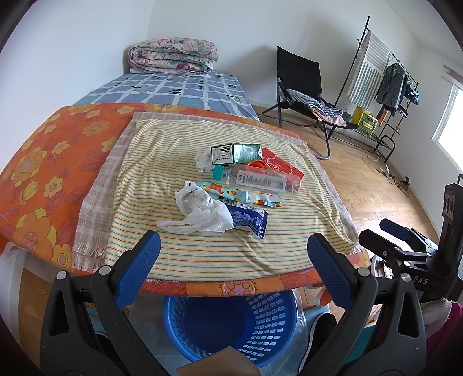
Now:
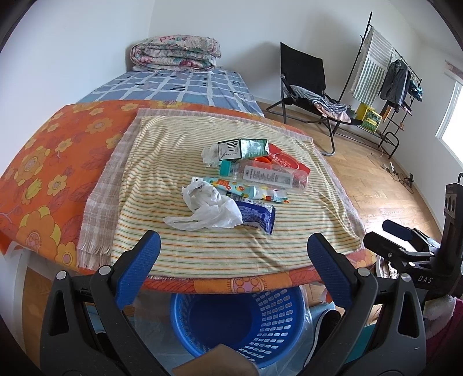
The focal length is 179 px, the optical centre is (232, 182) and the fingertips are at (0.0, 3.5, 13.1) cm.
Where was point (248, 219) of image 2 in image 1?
[240, 223]
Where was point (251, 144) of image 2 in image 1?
[244, 149]
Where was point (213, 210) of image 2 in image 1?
[205, 215]
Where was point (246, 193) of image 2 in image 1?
[239, 198]
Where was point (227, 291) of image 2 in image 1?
[219, 294]
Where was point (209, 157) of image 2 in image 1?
[203, 162]
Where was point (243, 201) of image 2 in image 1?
[235, 205]
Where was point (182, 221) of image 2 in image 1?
[175, 225]
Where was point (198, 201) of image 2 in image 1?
[190, 205]
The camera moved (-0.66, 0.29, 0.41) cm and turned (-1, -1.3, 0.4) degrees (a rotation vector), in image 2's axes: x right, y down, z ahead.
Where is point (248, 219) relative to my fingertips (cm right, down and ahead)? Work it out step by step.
Match in image 1: (240, 223)
Lens distortion: small
With the camera's turn undone = (240, 223) rotated by (1, 1.3, -0.4) degrees = (244, 220)
Parallax in x = 244 - 248 = -4 px, too small to triangulate
Depth by eye ≈ 30.1 cm
Right of the camera = (x - centre x) × depth / focal length = (248 - 232) × 30.1 / 179 = 2.7 cm
Down from the camera = (y - centre y) × depth / focal length = (219 - 182) × 30.1 / 179 = 6.2 cm
Offset = (right, down, depth) - fingertips = (2.7, 6.2, 30.1) - (0.0, 3.5, 13.1) = (2.7, 2.7, 17.0) cm
Is that point where the fingertips would close? no
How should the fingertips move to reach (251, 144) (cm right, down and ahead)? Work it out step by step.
Match in image 1: (244, 149)
Lens distortion: small
With the camera's turn undone = (244, 149) rotated by (1, 1.3, -0.4) degrees = (248, 146)
Parallax in x = 248 - 251 = -3 px, too small to triangulate
Depth by eye ≈ 36.5 cm
Right of the camera ≈ 4.1 cm
Down from the camera ≈ -7.8 cm
Offset = (right, down, depth) - fingertips = (4.1, -7.8, 36.5) - (0.0, 3.5, 13.1) = (4.1, -11.3, 23.4) cm
Is that point where the fingertips would close? no
